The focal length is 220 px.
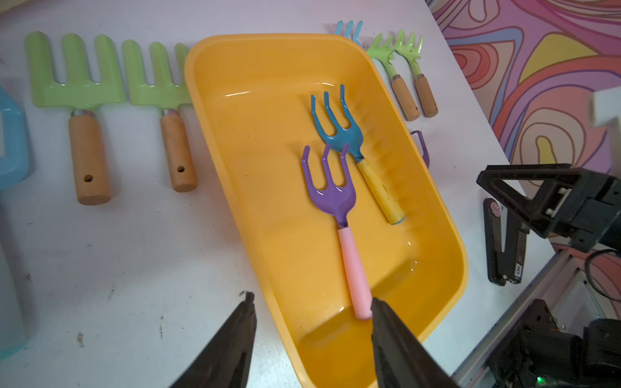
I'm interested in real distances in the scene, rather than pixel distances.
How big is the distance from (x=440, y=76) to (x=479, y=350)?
519 mm

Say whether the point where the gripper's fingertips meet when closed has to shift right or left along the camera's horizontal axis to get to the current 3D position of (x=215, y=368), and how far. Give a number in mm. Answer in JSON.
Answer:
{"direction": "left", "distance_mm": 26}

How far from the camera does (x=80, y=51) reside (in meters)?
0.231

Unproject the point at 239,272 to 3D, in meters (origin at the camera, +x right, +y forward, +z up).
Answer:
(-0.076, 0.234, -0.082)

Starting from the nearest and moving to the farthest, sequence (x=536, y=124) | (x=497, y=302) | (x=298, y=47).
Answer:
(x=298, y=47) < (x=497, y=302) < (x=536, y=124)

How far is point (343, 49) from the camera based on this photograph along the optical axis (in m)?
0.306

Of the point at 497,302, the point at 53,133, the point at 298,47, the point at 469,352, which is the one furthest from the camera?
the point at 497,302

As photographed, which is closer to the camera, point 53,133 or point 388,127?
point 53,133

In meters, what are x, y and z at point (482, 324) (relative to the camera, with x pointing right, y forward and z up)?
(0.276, 0.347, -0.200)

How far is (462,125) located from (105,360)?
0.655 m

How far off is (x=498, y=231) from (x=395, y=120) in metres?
0.312

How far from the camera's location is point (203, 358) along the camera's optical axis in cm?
6.4

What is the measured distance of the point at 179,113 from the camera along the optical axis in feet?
0.833

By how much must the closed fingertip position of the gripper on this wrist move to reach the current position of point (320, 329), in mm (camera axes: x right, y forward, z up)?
(11, 152, -98)

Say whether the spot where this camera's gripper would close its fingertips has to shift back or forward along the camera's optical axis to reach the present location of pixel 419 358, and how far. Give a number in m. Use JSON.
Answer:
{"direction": "back", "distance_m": 0.032}

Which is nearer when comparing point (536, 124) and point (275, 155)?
point (275, 155)

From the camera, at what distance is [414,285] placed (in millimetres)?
290

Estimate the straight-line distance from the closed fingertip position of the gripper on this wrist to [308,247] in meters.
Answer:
0.175

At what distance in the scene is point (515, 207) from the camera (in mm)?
239

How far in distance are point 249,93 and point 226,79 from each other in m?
0.036

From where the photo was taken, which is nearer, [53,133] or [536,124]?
[53,133]

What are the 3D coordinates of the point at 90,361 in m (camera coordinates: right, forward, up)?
(-0.178, 0.175, -0.129)

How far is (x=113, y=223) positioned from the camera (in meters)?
0.204

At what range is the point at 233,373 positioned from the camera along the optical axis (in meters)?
0.073

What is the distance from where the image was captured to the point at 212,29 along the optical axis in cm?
30.8

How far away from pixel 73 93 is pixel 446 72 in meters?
0.677

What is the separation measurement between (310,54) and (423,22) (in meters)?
0.470
